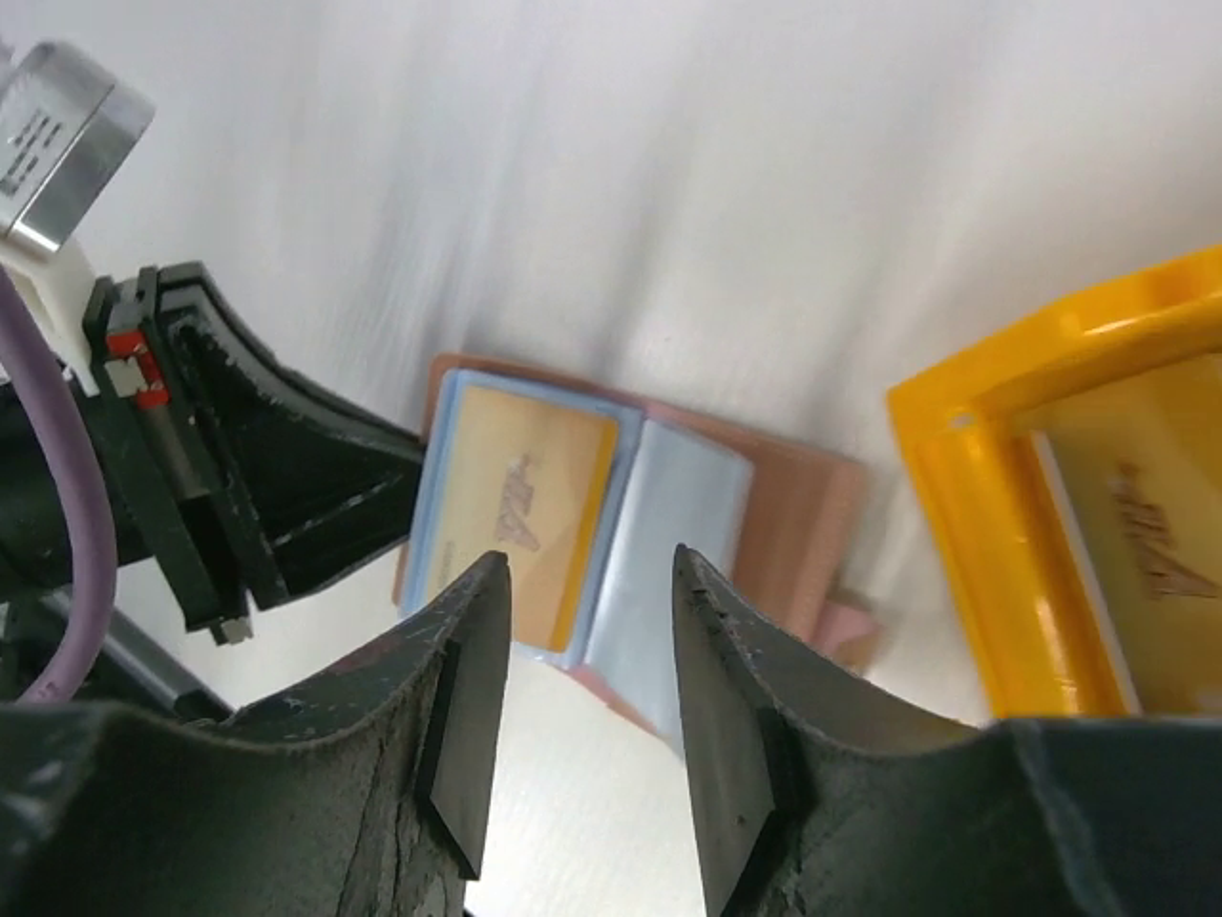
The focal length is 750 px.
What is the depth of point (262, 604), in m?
0.234
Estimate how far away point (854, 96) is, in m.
0.218
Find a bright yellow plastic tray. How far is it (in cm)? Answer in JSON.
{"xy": [965, 444], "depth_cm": 17.6}
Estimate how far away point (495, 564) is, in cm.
13.3
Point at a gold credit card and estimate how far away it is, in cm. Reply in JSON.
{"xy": [527, 472], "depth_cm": 25.2}
